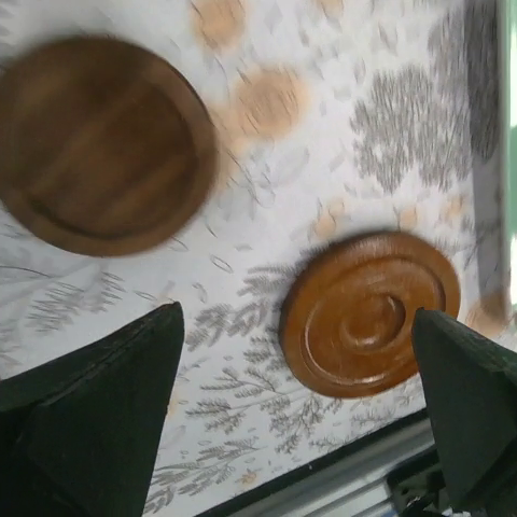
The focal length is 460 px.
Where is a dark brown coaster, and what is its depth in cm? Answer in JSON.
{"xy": [99, 148], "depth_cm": 18.4}
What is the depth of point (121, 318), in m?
0.228
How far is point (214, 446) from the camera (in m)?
0.285
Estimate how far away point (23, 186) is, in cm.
18.1
